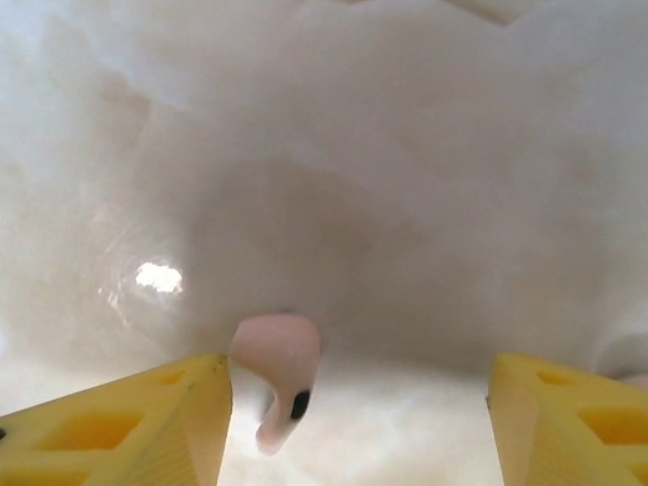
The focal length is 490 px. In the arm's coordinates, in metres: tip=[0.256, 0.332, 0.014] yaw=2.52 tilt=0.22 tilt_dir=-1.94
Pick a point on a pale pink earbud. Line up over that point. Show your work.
Pale pink earbud: at (277, 345)
Going straight down, the gripper lands at: (362, 359)
Offset right in the picture: about -0.016 m
Offset up in the picture: about 0.005 m
Picture right, in the arm's axes = (cos(yaw), sin(yaw)) = (cos(2.52), sin(2.52)) = (-0.813, 0.582)
Picture up, in the arm's axes = (-sin(yaw), cos(yaw)) = (-0.582, -0.813)
Move = offset right * picture right + offset up * picture up = -0.016 * (-0.813, 0.582) + 0.005 * (-0.582, -0.813) = (0.010, -0.013) m
New position = tip + move = (0.256, 0.332) + (0.010, -0.013) = (0.266, 0.319) m
Distance to move = sqrt(0.010^2 + (-0.013)^2) = 0.016 m
Already lined up (within 0.02 m)? 0.016 < 0.02, so yes
